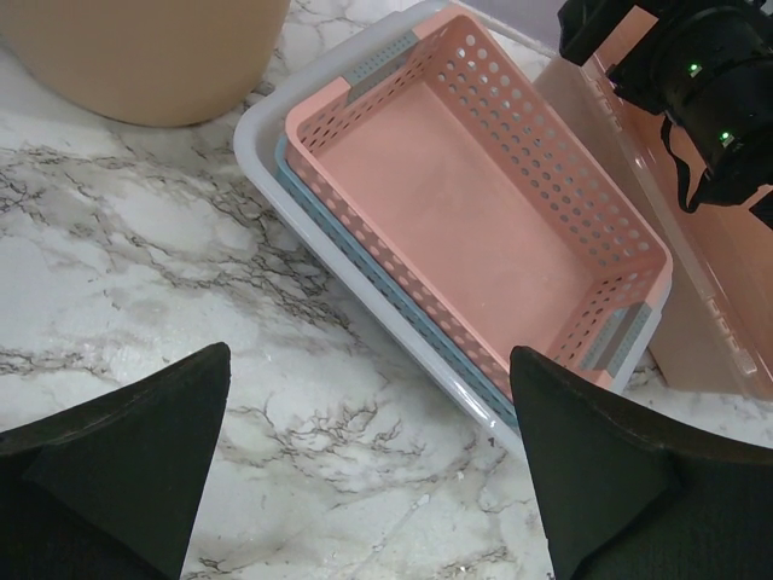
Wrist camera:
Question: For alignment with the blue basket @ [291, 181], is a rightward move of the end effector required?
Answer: no

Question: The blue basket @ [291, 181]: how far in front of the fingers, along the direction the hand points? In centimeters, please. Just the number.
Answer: 19.0

